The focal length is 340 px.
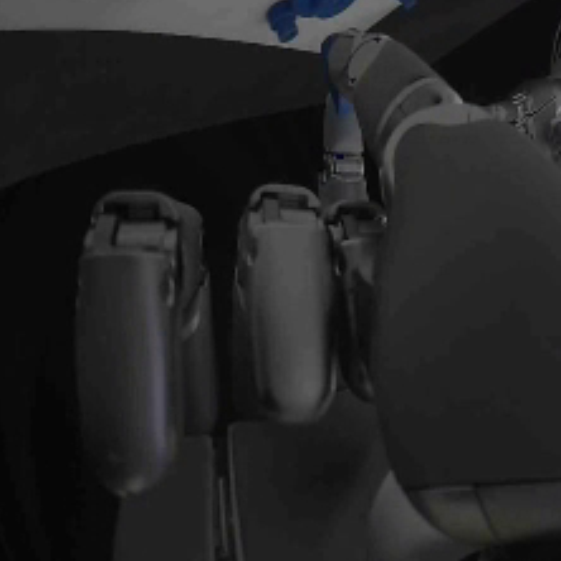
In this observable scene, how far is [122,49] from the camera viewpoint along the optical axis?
0.19m

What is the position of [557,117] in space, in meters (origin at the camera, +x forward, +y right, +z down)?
(0.265, 0.299, -0.136)

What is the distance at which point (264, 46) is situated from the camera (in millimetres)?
273

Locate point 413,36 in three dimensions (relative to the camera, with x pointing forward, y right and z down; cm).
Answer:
(41.6, 18.4, -28.9)

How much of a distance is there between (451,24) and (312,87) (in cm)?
26.2

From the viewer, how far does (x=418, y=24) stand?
37.7cm

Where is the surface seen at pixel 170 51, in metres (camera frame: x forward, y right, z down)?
(0.217, -0.085, -0.121)

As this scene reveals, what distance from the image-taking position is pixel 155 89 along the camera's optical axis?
10.07 inches

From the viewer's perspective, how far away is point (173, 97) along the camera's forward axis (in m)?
0.28

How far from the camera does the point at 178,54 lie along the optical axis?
0.23 meters

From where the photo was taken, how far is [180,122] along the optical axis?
341 millimetres

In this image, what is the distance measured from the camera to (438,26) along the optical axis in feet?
1.39

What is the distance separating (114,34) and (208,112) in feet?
0.62

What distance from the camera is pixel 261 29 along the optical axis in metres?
0.24
